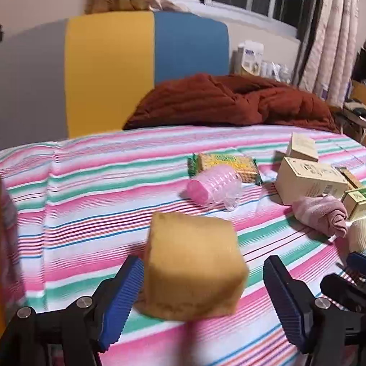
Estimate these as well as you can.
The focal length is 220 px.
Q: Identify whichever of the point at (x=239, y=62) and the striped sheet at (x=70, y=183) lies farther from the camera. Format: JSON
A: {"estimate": "point at (x=239, y=62)"}
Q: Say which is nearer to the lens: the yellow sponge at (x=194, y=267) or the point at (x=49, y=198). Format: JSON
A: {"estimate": "yellow sponge at (x=194, y=267)"}
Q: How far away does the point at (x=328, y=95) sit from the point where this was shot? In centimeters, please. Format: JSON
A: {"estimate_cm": 132.2}
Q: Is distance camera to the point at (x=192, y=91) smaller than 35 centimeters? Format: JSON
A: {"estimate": false}
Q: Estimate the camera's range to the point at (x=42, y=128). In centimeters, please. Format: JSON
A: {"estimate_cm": 76.6}
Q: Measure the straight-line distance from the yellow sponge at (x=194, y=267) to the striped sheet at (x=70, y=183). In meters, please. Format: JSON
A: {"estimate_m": 0.223}
